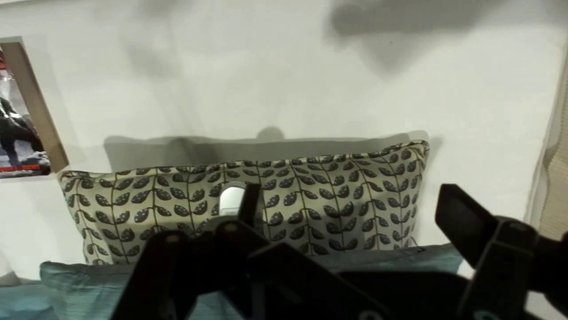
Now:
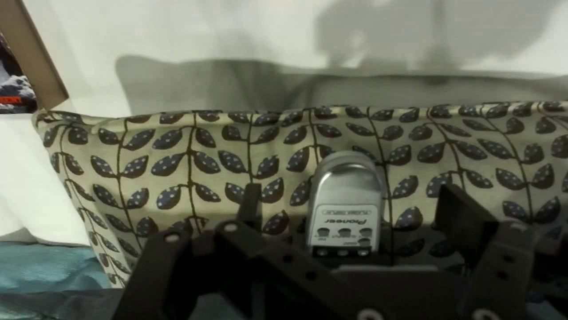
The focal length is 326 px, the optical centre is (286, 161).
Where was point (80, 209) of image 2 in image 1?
[84, 229]
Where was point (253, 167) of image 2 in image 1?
[190, 195]
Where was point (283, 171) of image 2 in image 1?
[207, 197]
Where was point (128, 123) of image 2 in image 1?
[117, 175]
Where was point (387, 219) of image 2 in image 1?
[264, 219]
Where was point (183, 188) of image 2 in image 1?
[149, 209]
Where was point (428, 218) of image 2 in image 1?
[286, 217]
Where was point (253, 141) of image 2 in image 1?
[190, 181]
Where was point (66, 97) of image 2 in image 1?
[67, 164]
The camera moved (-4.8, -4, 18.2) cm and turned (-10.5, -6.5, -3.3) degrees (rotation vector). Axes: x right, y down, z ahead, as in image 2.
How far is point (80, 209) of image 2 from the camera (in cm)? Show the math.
Same point in image 1: (84, 229)
Lens distortion: small
With the camera's turn undone = (84, 229) rotated by (10.5, 6.5, 3.3) degrees = (133, 156)
Parallax in x = 133 - 80 = 53 px
Pixels from centre = 133 - 286 = -153 px
Depth = (focal length × move right - pixels from centre × move ahead) / parallax = (326 × (-4.8) - (-153) × 18.2) / 53 = (-1564.8 - (-2784.6)) / 53 = 1219.8 / 53 = 23.0 cm
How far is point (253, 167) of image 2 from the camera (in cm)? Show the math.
Same point in image 1: (190, 195)
Lens distortion: small
With the camera's turn undone = (190, 195) rotated by (10.5, 6.5, 3.3) degrees = (229, 131)
Parallax in y = 131 - 167 = -36 px
Pixels from centre = 131 - 161 = -30 px
Depth = (focal length × move down - pixels from centre × move ahead) / parallax = (326 × (-4) - (-30) × 18.2) / (-36) = (-1304 - (-546)) / (-36) = -758 / (-36) = 21.1 cm
